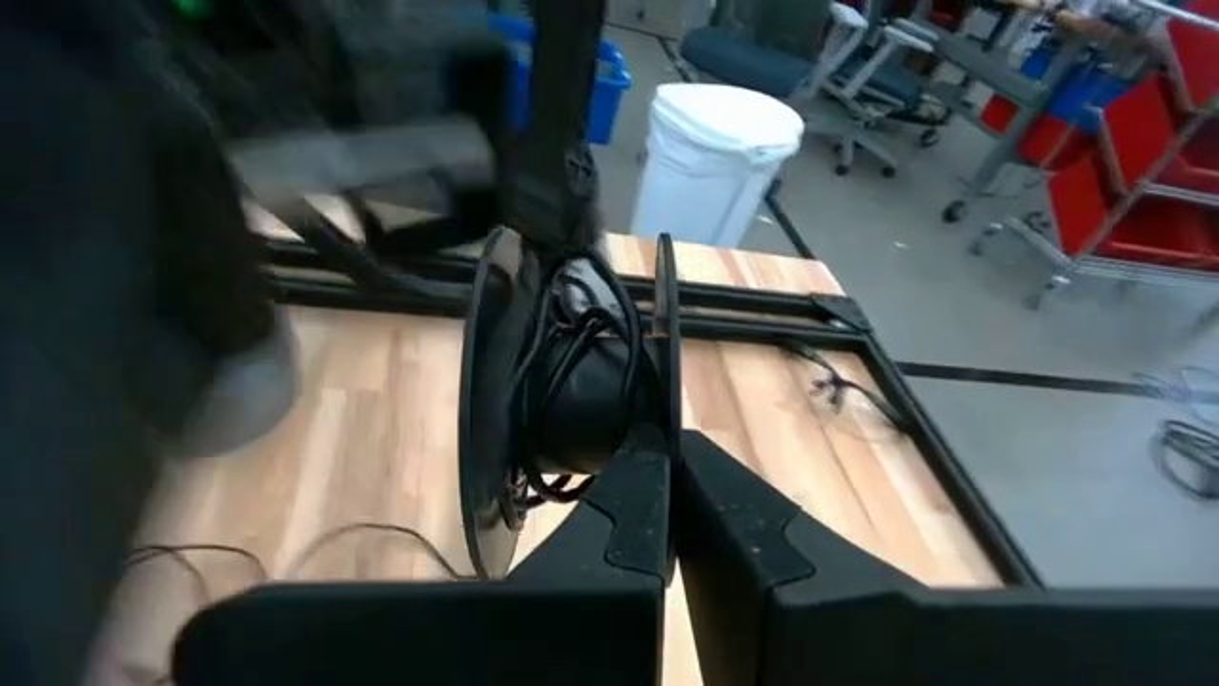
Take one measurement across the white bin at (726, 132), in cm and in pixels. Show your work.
True size ~ 36.2 cm
Edge pixels: (649, 155), (772, 176)
Apparent size = sqrt((772 - 649)**2 + (176 - 155)**2) = 125 px
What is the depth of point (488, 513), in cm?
11.2
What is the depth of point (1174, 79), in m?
2.33
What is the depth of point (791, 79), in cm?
250.2
